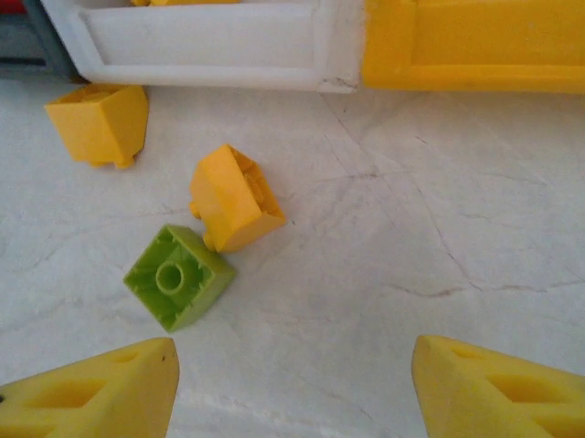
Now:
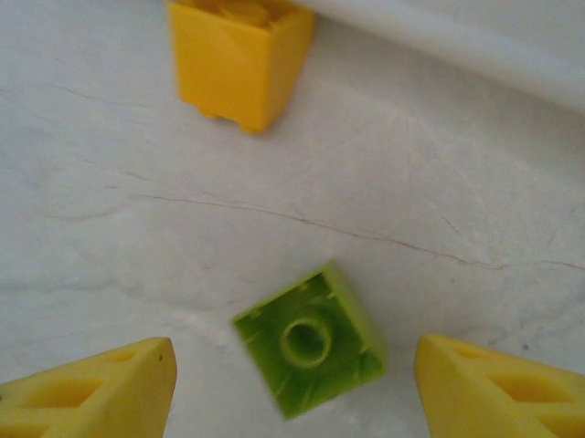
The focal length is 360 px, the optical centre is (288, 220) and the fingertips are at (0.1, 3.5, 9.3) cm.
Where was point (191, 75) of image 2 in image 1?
[73, 142]
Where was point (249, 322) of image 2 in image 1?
[135, 278]
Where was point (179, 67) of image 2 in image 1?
[65, 140]
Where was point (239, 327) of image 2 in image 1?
[128, 282]
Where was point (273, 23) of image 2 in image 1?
[106, 97]
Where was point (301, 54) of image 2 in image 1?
[142, 111]
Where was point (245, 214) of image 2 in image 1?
[136, 222]
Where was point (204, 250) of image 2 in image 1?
[117, 255]
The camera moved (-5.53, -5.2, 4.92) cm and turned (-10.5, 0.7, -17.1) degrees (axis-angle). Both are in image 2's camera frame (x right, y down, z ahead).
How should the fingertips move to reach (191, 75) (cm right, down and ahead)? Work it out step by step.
Match in image 1: (73, 142)
Lens distortion: small
With the camera's turn undone = (73, 142) rotated by (10.5, -0.7, 17.1) degrees = (96, 2)
Shift in x = 96 − 191 = -95 px
Pixels from centre = 96 − 288 = -192 px
Depth = (focal length × move right − pixels from centre × move ahead) ÷ shift = (360 × (-5.53) − (-192) × 4.92) ÷ (-95) = (-1990.8 − (-944.64)) ÷ (-95) = -1046.16 ÷ (-95) = 11.0 cm
Right of the camera = (x − centre x) × depth ÷ focal length = (191 − 288) × 11.0 ÷ 360 = -3.0 cm
Down from the camera = (y − centre y) × depth ÷ focal length = (75 − 220) × 11.0 ÷ 360 = -4.4 cm
Offset = (right, down, depth) − fingertips = (-3.0, -4.4, 11.0) − (0.1, 3.5, 9.3) = (-3.1, -7.9, 1.7) cm
Between the fingers? no
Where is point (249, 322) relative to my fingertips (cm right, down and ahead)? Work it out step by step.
Match in image 1: (135, 278)
Lens distortion: small
With the camera's turn undone = (135, 278) rotated by (10.5, -0.7, 17.1) degrees = (129, 164)
Shift in y = 164 − 322 = -158 px
Pixels from centre = 164 − 220 = -56 px
Depth = (focal length × move down − pixels from centre × move ahead) ÷ shift = (360 × (-5.2) − (-56) × 4.92) ÷ (-158) = (-1872 − (-275.52)) ÷ (-158) = -1596.48 ÷ (-158) = 10.1 cm
Right of the camera = (x − centre x) × depth ÷ focal length = (249 − 288) × 10.1 ÷ 360 = -1.1 cm
Down from the camera = (y − centre y) × depth ÷ focal length = (322 − 220) × 10.1 ÷ 360 = 2.9 cm
Offset = (right, down, depth) − fingertips = (-1.1, 2.9, 10.1) − (0.1, 3.5, 9.3) = (-1.2, -0.6, 0.8) cm
Between the fingers? maybe
